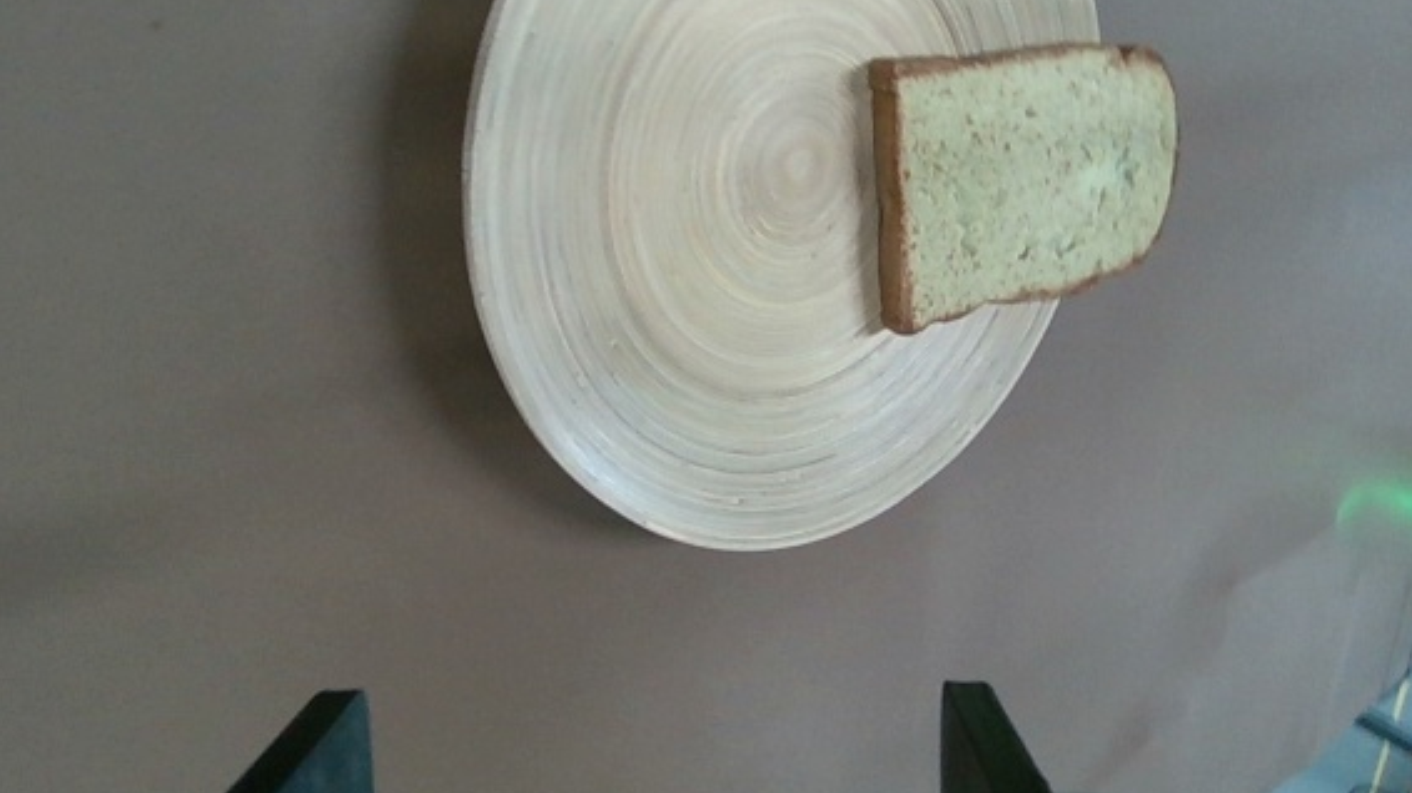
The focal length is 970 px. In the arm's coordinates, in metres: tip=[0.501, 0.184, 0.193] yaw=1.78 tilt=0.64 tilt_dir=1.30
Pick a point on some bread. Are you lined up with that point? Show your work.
Bread: pixel (1021, 160)
Spot straight below the gripper: (358, 351)
Error right in the picture: about 0.271 m
Error up in the picture: about 0.039 m
Picture right, in the arm's axes = (cos(yaw), sin(yaw)) = (cos(1.78), sin(1.78)) = (-0.208, 0.978)
Picture up, in the arm's axes = (-sin(yaw), cos(yaw)) = (-0.978, -0.208)
Move = error right * picture right + error up * picture up = 0.271 * (-0.208, 0.978) + 0.039 * (-0.978, -0.208) = (-0.095, 0.257) m
Goal = tip + move = (0.501, 0.184) + (-0.095, 0.257) = (0.406, 0.441) m
Length of the move = sqrt((-0.095)^2 + 0.257^2) = 0.274 m
Lined up (within 0.02 m)? 0.274 >= 0.02, so no
